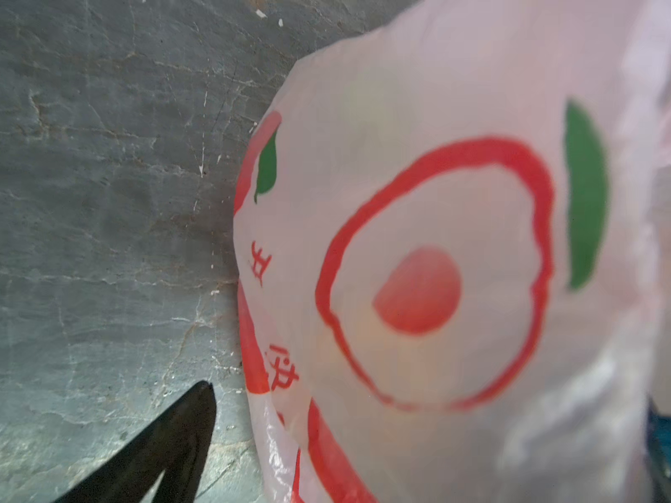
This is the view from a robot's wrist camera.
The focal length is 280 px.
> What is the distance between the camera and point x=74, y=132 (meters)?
0.14 m
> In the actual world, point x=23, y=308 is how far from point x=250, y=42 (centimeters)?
18 cm
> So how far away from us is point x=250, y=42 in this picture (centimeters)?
19 cm
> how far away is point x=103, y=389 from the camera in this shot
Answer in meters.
0.14 m
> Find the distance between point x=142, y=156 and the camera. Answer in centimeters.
15 cm
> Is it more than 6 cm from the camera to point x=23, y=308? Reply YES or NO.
YES
